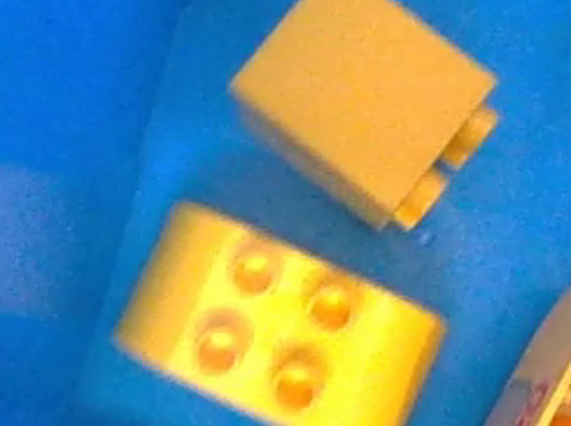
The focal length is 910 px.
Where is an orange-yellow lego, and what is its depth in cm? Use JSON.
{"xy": [241, 315], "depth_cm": 16.9}
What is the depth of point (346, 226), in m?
0.20
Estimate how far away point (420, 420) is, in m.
0.19
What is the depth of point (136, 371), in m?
0.19
